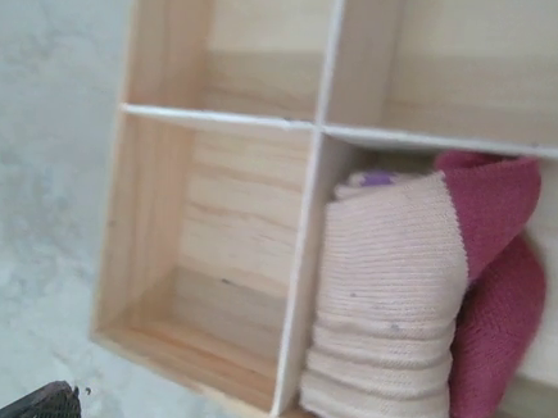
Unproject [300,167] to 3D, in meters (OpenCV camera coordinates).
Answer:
(0.011, -0.019, 0.239)

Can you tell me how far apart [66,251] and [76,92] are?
0.350 feet

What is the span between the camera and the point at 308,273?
0.183 m

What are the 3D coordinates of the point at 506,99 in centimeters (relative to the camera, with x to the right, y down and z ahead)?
(8.5, -4.1, 18.6)

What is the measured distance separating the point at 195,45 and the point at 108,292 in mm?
134

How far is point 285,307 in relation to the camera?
24.0 centimetres

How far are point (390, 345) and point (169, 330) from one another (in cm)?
14.9

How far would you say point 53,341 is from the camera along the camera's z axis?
14.02 inches

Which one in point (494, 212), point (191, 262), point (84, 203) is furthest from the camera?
point (84, 203)

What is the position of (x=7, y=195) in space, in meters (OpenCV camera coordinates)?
(-0.205, -0.010, 0.398)

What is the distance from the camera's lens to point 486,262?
0.487 ft

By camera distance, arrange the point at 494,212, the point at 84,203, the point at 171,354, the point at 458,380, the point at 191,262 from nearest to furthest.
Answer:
the point at 494,212, the point at 458,380, the point at 171,354, the point at 191,262, the point at 84,203

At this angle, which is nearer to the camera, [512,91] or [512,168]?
[512,168]

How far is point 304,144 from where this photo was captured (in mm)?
238

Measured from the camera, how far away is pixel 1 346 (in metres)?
0.396

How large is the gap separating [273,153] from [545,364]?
0.492 ft

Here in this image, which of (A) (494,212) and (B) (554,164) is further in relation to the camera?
(B) (554,164)

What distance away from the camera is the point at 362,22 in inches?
7.57

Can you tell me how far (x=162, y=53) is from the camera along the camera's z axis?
0.257 metres

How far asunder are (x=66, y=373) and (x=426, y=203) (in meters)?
0.298

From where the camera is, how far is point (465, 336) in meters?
0.165

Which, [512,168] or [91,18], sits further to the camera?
[91,18]

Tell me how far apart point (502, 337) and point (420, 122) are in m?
0.092
